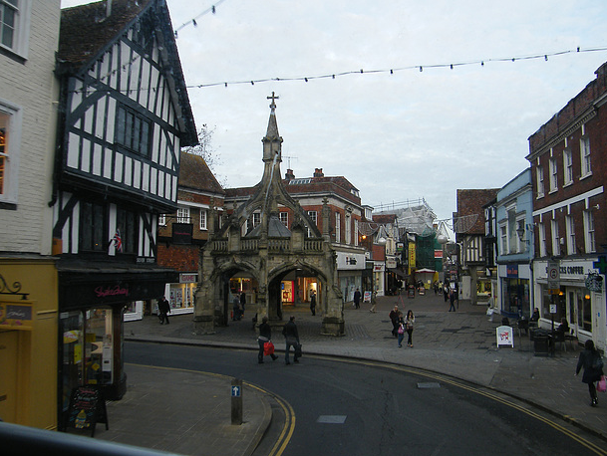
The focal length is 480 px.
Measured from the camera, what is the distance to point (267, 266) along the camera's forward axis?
23.7 meters

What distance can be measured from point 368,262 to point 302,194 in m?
11.9

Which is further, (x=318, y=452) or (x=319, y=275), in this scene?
(x=319, y=275)

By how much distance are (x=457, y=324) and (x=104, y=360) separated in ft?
70.9

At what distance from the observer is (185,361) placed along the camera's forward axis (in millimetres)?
17369

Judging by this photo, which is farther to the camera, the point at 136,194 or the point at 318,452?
the point at 136,194

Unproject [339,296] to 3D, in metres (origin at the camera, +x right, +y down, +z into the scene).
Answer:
(1.75, 3.34, 23.36)

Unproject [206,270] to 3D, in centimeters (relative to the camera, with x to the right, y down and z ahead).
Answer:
(-500, 219, 2468)

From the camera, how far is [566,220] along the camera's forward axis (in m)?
20.9

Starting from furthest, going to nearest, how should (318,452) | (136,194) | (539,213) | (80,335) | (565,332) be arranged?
(539,213) > (565,332) > (136,194) > (80,335) > (318,452)

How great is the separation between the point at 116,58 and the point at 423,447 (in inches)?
444

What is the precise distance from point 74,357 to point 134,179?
4870mm

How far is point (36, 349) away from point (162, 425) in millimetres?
2918

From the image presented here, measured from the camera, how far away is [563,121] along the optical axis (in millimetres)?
20745

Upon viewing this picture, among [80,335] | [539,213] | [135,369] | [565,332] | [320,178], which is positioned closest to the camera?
[80,335]

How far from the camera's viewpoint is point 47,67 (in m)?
9.65

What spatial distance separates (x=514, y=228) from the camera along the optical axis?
29.1m

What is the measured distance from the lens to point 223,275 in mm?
25291

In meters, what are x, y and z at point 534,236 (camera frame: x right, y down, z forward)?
(12.20, 0.45, 25.33)

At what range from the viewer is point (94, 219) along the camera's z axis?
11646 millimetres

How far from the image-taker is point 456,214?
47685mm

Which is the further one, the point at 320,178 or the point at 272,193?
the point at 320,178

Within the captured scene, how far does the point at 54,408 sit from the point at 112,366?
2891 millimetres
